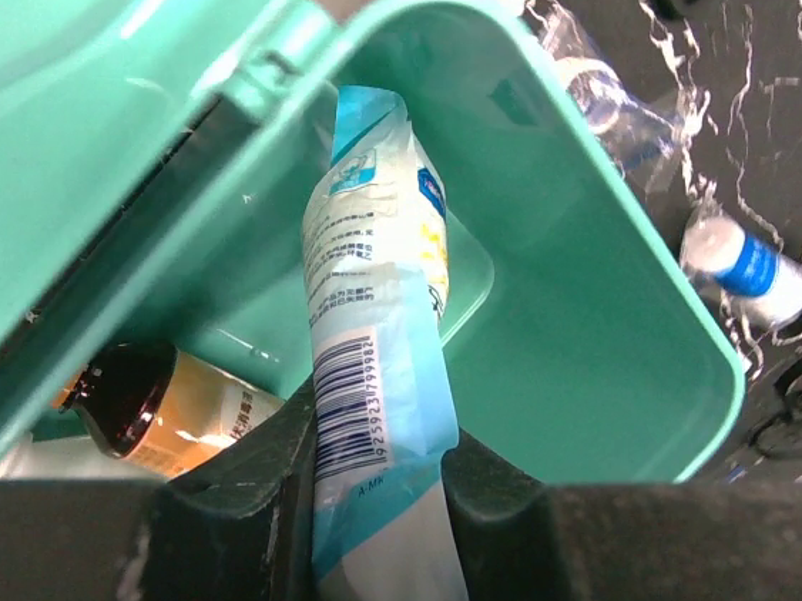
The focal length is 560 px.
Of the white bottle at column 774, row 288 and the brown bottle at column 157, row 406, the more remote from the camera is the white bottle.
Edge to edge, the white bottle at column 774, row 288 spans 2.9 centimeters.
